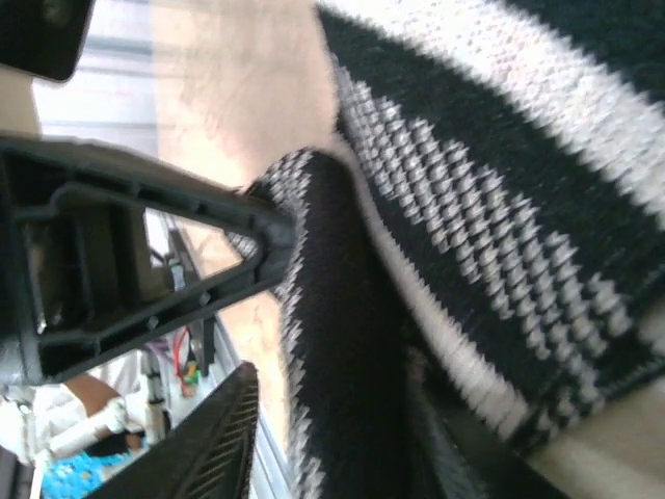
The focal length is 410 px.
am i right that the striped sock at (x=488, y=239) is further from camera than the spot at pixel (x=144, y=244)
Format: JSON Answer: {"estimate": false}
